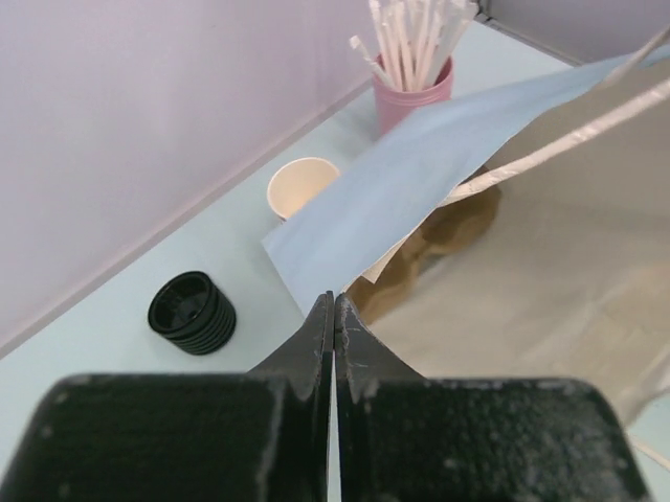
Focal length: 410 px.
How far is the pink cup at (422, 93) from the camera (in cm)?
53.8
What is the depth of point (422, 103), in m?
0.519
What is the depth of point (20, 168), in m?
0.488
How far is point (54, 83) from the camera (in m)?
0.455
